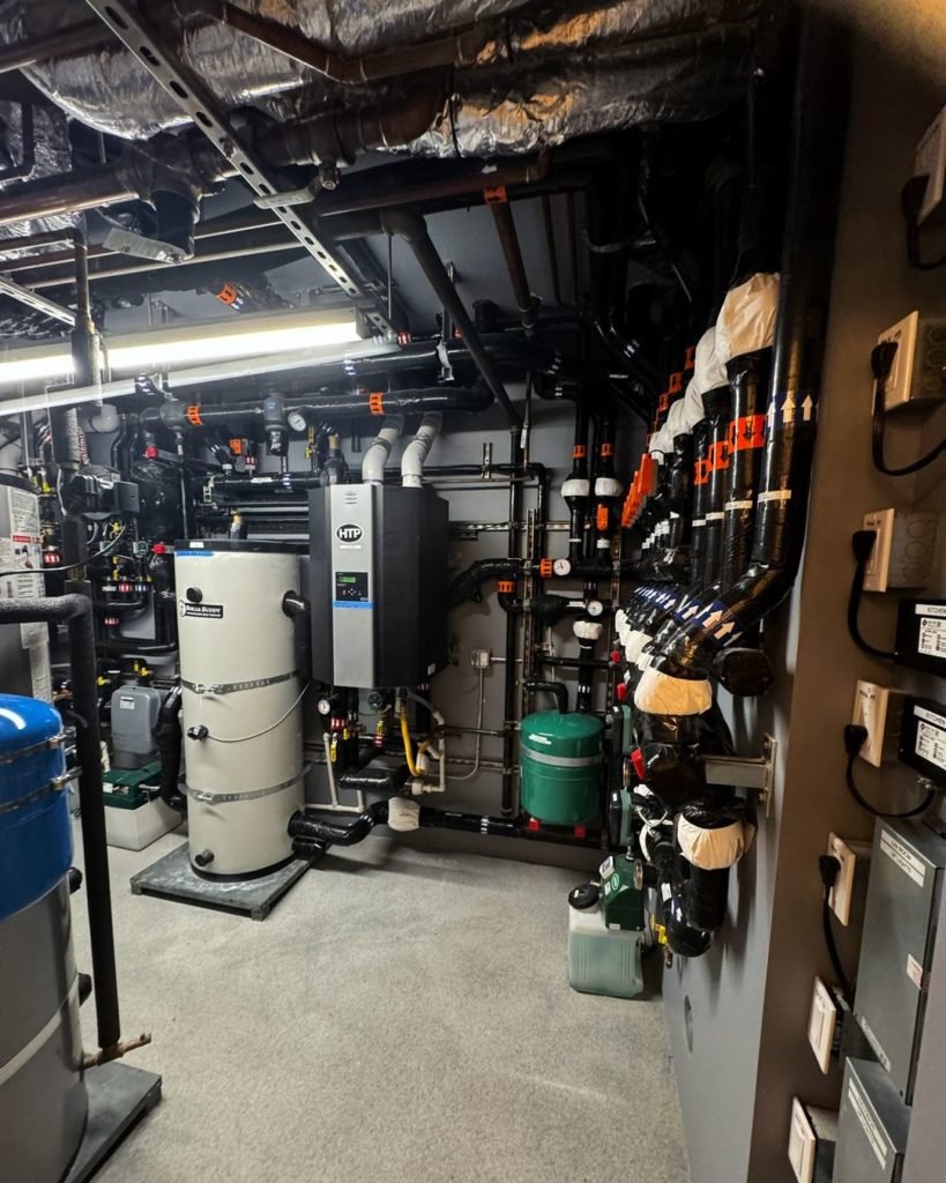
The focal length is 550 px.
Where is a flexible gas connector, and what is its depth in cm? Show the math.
Position in the image: (407, 742)
Edge pixels: (401, 702), (412, 775)
Apparent span = √((412 − 401)² + (775 − 702)²) = 74 px
Actual span ≈ 27.0 cm
Distance = focal length × actual span ÷ apparent span = 550 × 27.0 ÷ 74 = 200.7 cm
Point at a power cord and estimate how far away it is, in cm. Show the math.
Position in the image: (826, 920)
Edge pixels: (824, 854), (849, 1005)
Apparent span = √((849 − 824)² + (1005 − 854)²) = 153 px
Actual span ≈ 20.6 cm
Distance = focal length × actual span ÷ apparent span = 550 × 20.6 ÷ 153 = 74.1 cm
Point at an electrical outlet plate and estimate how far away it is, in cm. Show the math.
Position in the image: (822, 1025)
Edge pixels: (818, 977), (826, 1074)
Apparent span = √((826 − 818)² + (1074 − 977)²) = 97 px
Actual span ≈ 12.9 cm
Distance = focal length × actual span ÷ apparent span = 550 × 12.9 ÷ 97 = 73.1 cm
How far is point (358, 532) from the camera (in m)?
1.73
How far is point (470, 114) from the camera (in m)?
0.83
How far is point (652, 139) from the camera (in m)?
0.91
